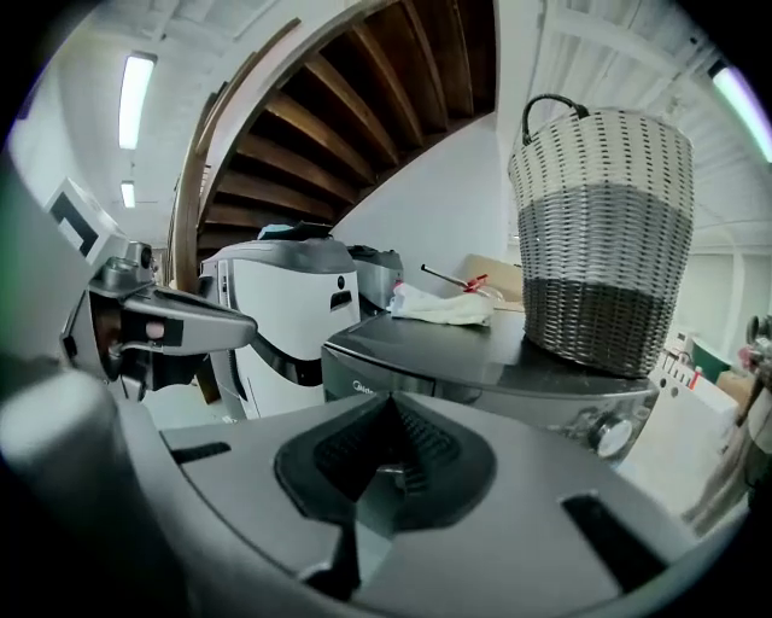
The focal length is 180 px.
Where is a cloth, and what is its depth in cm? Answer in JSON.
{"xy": [411, 303], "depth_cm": 50.8}
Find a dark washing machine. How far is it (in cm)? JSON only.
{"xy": [491, 369], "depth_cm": 22.9}
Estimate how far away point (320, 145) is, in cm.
90.1
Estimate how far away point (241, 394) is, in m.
0.553
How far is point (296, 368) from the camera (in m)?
0.525
